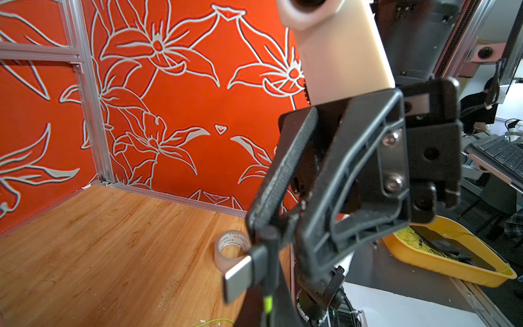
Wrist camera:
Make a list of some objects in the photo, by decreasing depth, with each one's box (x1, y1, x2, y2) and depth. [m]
yellow plastic tray: [383, 216, 517, 287], 0.722 m
clear tape roll: [214, 230, 251, 273], 0.526 m

